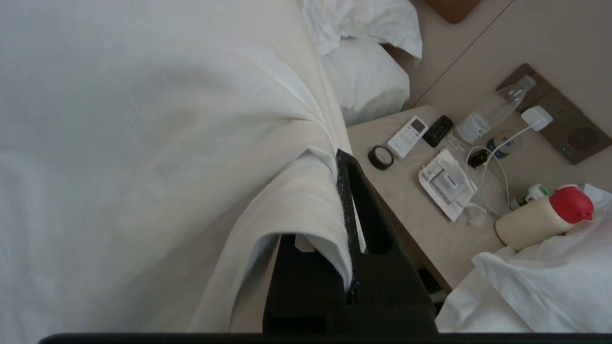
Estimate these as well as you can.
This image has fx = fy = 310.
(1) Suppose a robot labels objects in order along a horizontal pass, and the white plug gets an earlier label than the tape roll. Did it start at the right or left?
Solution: Right.
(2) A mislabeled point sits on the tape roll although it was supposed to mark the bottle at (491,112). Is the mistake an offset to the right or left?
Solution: Left.
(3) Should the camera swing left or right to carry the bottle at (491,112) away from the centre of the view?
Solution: Left.
